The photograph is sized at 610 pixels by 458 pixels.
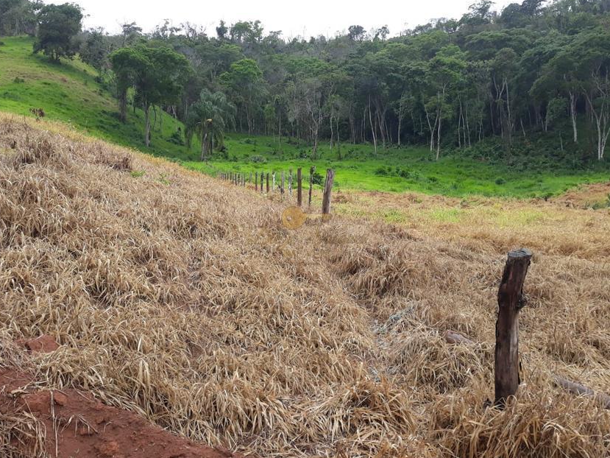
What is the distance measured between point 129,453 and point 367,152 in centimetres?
4357

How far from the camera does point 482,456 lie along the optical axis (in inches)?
121

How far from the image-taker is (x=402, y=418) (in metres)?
3.62

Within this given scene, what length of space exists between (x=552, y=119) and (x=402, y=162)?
1504 cm

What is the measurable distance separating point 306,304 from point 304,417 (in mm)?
2070

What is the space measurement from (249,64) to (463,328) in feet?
168

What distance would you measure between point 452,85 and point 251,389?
43.1m

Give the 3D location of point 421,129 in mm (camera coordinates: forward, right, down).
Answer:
(47409, 12396, -10464)

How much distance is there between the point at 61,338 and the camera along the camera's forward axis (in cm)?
401

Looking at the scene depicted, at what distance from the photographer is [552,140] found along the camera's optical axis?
39166 mm

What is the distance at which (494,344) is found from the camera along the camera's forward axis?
193 inches

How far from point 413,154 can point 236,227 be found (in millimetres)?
37754

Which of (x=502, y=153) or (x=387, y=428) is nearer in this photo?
(x=387, y=428)

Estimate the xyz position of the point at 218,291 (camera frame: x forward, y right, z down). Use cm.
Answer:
(541, -105, 75)

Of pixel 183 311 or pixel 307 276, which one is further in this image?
pixel 307 276

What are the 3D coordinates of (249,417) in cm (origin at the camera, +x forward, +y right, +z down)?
(353, -44, 150)

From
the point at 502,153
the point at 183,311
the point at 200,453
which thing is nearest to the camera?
the point at 200,453

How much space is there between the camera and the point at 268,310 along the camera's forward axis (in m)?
5.16

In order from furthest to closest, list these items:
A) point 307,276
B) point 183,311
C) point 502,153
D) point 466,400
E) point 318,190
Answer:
1. point 502,153
2. point 318,190
3. point 307,276
4. point 183,311
5. point 466,400

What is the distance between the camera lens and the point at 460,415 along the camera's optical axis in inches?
135

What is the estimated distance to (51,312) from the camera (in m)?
4.22

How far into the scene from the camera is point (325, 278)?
21.6 feet

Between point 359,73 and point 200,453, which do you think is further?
point 359,73
